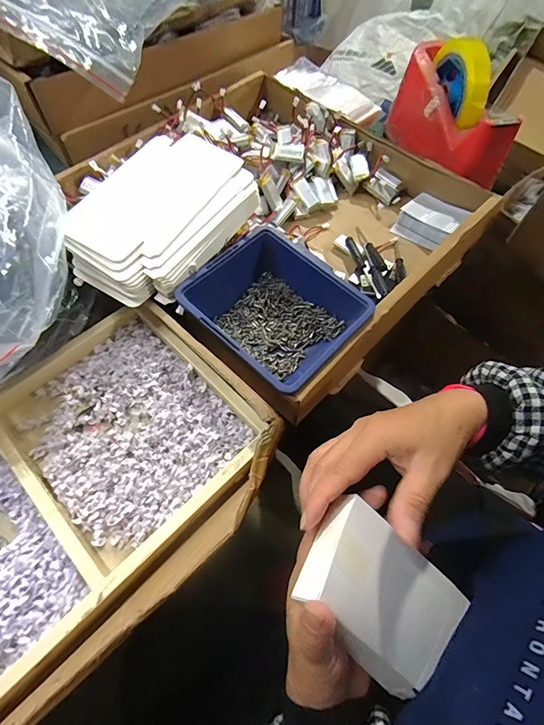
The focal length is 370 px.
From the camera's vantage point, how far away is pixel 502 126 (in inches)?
15.39

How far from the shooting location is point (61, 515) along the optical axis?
276mm

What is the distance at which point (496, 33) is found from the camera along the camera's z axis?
3.723 ft

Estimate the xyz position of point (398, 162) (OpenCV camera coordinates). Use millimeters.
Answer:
(156, -247, 463)

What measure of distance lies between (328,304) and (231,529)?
21.5cm

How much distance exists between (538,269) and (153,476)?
659 millimetres

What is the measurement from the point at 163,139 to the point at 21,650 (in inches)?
16.99

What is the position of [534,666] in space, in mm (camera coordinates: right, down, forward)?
(133, 154, 190)

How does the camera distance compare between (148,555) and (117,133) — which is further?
(117,133)

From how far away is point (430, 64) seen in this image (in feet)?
1.509

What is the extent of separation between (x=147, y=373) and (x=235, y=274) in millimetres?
133

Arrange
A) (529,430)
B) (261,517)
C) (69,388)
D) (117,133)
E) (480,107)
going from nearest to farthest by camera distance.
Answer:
(529,430)
(69,388)
(480,107)
(117,133)
(261,517)

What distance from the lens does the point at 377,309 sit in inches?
13.07

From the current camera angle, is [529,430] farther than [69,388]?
No

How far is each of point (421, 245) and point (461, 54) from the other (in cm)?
21.1

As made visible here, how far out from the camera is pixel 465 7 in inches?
49.91

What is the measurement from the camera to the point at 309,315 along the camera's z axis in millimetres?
373

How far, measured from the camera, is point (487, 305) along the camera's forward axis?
815 millimetres

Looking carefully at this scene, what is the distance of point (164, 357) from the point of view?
34.5 cm

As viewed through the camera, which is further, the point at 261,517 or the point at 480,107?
the point at 261,517

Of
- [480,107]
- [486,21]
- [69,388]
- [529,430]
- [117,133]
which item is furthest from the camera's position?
[486,21]

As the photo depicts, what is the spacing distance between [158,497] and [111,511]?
0.035 m

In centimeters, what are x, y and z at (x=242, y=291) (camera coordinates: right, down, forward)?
(-3.0, -7.3, 38.4)
